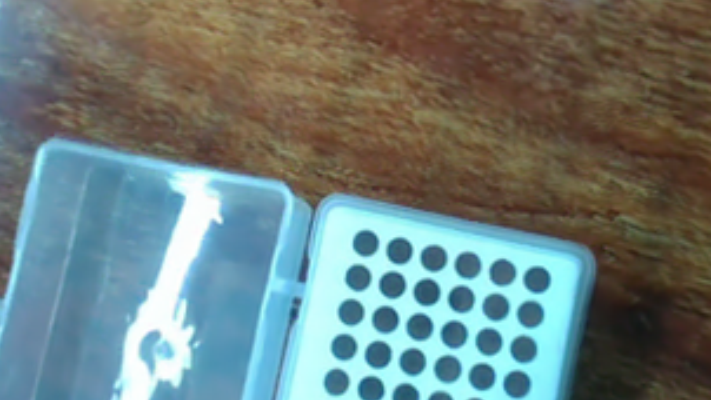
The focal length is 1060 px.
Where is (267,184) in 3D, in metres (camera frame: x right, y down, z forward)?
(-0.031, -0.005, 0.370)

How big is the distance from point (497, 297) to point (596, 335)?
0.070m

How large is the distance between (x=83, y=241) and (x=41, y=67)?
0.065 meters

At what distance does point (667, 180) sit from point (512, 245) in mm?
87

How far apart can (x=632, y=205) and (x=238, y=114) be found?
0.143m

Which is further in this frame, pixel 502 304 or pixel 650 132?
pixel 650 132

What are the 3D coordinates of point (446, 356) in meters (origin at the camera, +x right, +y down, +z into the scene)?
(0.027, 0.046, 0.312)

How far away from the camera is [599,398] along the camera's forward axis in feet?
1.192

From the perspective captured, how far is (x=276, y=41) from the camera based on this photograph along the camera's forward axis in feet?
1.258

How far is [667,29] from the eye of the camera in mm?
375

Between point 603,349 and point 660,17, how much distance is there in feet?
0.392

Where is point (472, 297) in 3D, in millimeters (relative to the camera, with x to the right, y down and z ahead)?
(35, 29, 313)

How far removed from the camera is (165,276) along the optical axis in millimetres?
375

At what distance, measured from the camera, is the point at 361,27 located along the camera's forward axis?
0.382 m

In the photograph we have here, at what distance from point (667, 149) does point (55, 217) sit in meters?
0.216

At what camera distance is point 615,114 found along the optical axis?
373mm

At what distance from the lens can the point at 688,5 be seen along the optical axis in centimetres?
37.5

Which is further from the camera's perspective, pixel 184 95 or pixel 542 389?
pixel 184 95

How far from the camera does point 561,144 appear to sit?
0.373m

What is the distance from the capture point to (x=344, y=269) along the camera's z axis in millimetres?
316

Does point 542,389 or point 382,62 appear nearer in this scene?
point 542,389
